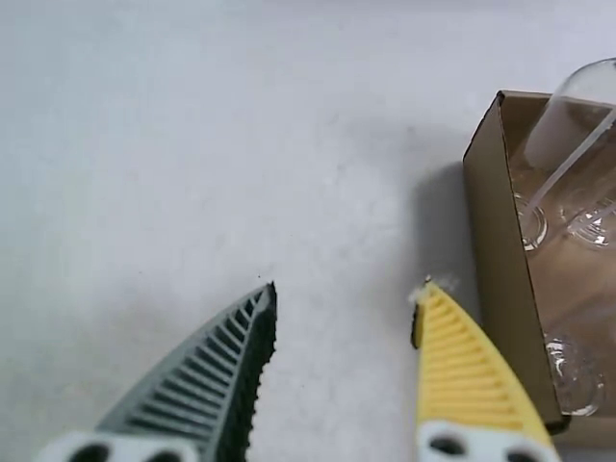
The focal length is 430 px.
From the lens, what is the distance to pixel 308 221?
0.799 ft

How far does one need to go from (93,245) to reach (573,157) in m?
0.232

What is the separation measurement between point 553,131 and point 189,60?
0.240 metres

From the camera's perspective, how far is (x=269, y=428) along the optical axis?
0.185 meters

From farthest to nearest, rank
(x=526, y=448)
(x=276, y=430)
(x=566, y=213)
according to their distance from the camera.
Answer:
1. (x=566, y=213)
2. (x=276, y=430)
3. (x=526, y=448)

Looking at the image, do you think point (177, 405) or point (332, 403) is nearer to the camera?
point (177, 405)

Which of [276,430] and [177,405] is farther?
[276,430]

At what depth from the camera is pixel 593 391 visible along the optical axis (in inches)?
7.74

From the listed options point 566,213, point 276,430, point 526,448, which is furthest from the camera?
point 566,213

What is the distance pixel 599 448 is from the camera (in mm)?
182

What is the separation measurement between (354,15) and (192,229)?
0.230 meters

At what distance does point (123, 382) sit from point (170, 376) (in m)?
0.117

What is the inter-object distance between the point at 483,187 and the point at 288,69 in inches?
6.45

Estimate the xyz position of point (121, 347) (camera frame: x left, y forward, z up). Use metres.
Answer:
(0.085, 0.199, -0.052)

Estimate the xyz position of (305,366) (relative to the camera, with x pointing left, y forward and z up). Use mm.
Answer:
(2, 200, -61)

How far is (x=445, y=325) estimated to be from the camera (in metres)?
0.113

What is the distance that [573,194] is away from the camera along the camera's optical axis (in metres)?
0.252

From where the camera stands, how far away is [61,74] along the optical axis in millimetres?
293

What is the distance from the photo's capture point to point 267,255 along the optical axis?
0.230 m

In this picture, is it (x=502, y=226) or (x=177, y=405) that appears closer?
(x=177, y=405)

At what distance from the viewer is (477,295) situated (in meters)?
0.225

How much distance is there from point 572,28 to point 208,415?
422mm

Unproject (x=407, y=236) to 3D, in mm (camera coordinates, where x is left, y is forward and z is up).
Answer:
(-55, 243, -2)
